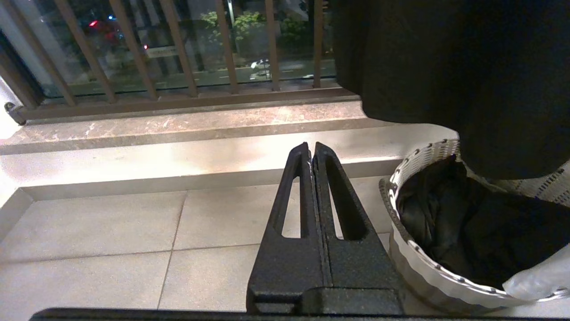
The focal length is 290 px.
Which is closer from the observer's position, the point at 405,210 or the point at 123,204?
the point at 405,210

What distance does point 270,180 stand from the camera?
1.034m

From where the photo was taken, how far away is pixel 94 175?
0.983m

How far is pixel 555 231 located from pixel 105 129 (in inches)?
43.15

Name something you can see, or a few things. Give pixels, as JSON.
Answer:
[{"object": "laundry basket", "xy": [402, 263]}]

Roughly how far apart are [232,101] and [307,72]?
0.249 meters

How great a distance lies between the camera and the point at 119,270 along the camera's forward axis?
0.843 meters

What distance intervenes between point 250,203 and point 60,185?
2.153 feet

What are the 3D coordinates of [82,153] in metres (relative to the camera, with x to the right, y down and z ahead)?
(-0.656, -0.025, 0.920)

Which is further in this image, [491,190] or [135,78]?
[135,78]

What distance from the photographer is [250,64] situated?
875mm

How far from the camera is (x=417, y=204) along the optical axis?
0.608 m

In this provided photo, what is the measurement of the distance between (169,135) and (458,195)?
2.492 feet

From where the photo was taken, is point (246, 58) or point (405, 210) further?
point (246, 58)

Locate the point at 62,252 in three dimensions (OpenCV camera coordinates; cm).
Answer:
(-69.9, 28.3, 89.1)

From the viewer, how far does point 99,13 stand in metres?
0.742

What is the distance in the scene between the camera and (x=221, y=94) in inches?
35.35

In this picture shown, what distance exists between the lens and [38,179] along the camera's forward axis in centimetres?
98.1
